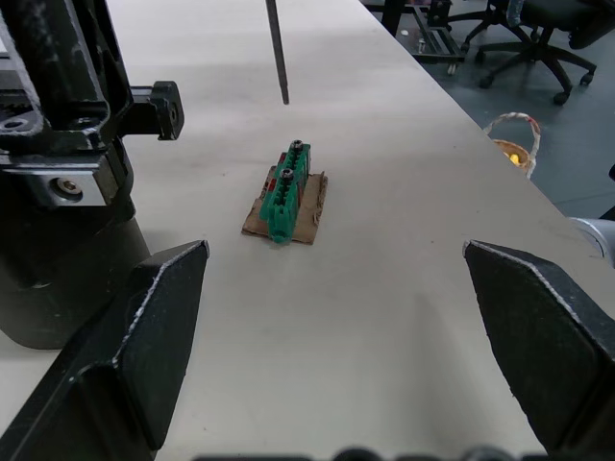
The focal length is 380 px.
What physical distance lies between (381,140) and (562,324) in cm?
14.2

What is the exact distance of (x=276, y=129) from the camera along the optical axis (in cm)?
19.9

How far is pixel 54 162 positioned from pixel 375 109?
17.8 cm

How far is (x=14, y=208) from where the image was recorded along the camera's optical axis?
6.9 centimetres

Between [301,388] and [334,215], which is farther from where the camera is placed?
[334,215]

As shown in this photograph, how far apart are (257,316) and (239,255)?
0.027 metres

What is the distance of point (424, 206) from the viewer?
0.512ft

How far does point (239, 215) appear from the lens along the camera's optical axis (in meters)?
0.154

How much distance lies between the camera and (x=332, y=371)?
0.107 meters

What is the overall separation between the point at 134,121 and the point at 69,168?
2.9 centimetres

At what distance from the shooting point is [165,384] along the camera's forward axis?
70 mm

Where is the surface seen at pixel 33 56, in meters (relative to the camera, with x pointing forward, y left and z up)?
(0.065, 0.049, 0.031)

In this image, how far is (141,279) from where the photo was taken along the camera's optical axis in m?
0.070

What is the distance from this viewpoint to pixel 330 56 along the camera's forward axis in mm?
271

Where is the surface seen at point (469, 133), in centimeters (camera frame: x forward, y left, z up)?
(19.7, -8.4, 5.0)

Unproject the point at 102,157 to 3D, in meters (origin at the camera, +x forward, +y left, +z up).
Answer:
(0.072, 0.040, 0.014)

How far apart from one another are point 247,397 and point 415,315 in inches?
2.24

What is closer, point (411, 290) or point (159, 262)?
point (159, 262)

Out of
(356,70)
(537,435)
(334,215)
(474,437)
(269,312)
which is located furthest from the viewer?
(356,70)

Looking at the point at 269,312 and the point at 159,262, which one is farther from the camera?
the point at 269,312

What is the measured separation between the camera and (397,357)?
0.110 m

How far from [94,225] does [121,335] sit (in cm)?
3.9

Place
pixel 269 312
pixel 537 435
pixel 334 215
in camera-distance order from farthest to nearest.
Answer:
1. pixel 334 215
2. pixel 269 312
3. pixel 537 435
